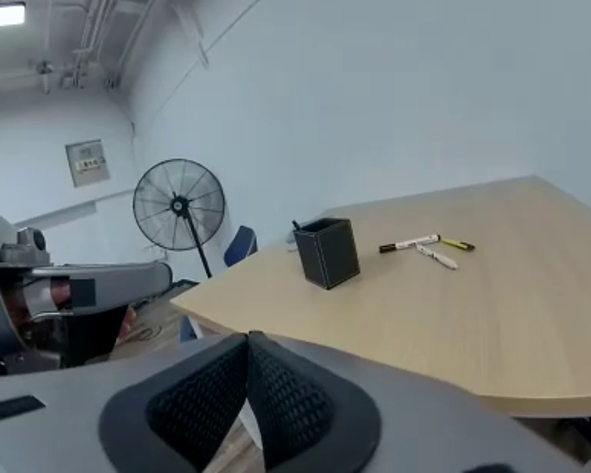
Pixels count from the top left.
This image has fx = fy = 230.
1. How far is the spot at (365, 86) from me, looking through this camera? In centimeters, please. Return JSON.
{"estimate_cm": 96.9}
2. Tell me which of the spot at (142, 333) and the spot at (359, 353) sits nearer to the lens. Return JSON.
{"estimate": "spot at (359, 353)"}
3. Depth estimate for the spot at (101, 138), please. In centimeters, please. Return JSON.
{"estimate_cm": 203.6}
4. What depth would a depth sensor at the camera report for the spot at (278, 61)? In centimeters, please. Return JSON.
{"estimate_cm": 112.3}
5. What's the distance from my viewpoint to the spot at (57, 345)? In centimeters, please. Return JSON.
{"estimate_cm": 11.9}
6. is the spot at (385, 281) further away than 22 centimetres from cam
Return JSON.
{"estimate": true}
